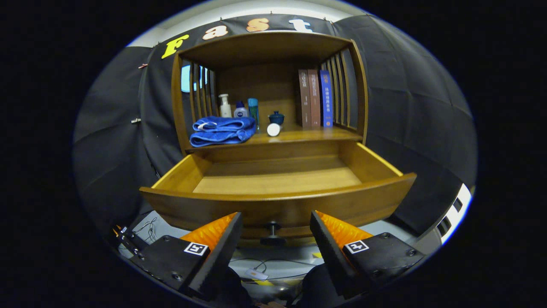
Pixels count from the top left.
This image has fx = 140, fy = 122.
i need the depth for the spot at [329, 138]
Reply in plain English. Maybe 352 mm.
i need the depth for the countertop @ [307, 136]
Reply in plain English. Maybe 385 mm.
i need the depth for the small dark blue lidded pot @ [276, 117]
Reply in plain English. Maybe 547 mm.
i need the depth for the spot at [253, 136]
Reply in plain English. Maybe 430 mm.
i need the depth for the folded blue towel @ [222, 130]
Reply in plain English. Maybe 353 mm.
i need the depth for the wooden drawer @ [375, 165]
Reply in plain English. Maybe 270 mm.
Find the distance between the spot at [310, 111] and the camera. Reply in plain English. The depth is 498 mm.
